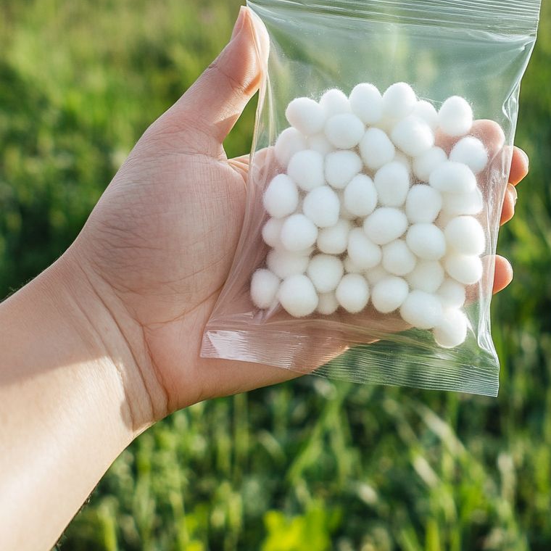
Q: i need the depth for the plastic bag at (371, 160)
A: ~42.2cm
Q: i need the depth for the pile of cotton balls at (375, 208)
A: ~42.2cm
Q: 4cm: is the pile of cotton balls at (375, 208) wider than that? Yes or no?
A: yes
